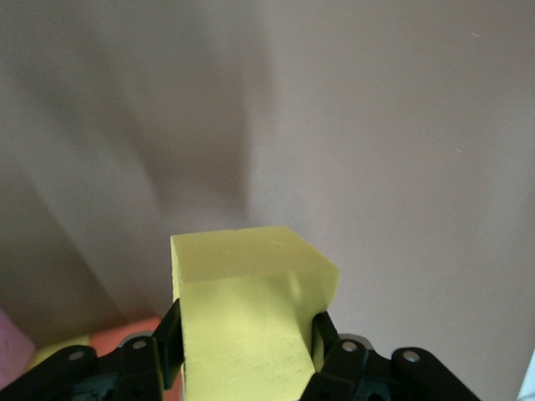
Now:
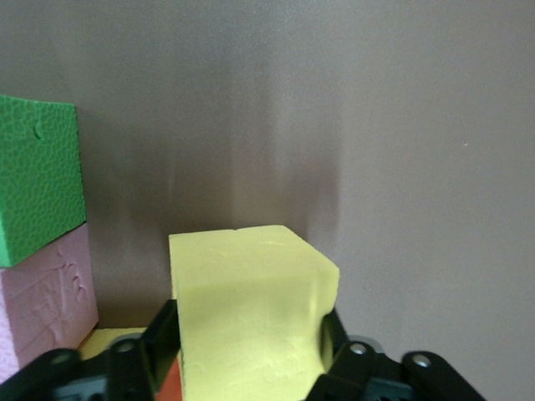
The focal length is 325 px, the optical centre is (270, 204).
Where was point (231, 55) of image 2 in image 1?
[25, 176]
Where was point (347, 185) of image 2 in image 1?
[159, 229]
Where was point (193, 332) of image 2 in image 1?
moved
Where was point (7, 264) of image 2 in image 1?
out of view
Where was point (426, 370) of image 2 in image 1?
on the gripper
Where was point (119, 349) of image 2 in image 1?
on the gripper
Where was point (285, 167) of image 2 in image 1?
[108, 232]
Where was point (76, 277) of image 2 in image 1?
[0, 340]
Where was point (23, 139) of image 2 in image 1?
out of view
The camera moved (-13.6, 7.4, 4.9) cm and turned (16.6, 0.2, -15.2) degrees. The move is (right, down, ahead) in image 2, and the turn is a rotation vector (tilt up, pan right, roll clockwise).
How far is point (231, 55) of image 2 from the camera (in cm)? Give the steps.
Same point in image 1: (25, 176)
Lens distortion: small
Without the rotation = (25, 176) rotated by (-16.6, -0.2, 15.2) degrees = (29, 206)
Parallax in x = 29 - 231 = -202 px
Pixels from centre = 29 - 270 = -241 px
Depth = (focal length × move right - pixels from centre × move ahead) / parallax = (325 × (-13.6) - (-241) × 4.9) / (-202) = (-4420 - (-1180.9)) / (-202) = -3239.1 / (-202) = 16.0 cm
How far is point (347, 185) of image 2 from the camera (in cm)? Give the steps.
Same point in image 1: (159, 229)
Lens distortion: small
Without the rotation = (159, 229) rotated by (-16.6, -0.2, 15.2) degrees = (136, 295)
Parallax in x = 136 - 347 = -211 px
Pixels from centre = 136 - 270 = -134 px
Depth = (focal length × move right - pixels from centre × move ahead) / parallax = (325 × (-13.6) - (-134) × 4.9) / (-211) = (-4420 - (-656.6)) / (-211) = -3763.4 / (-211) = 17.8 cm
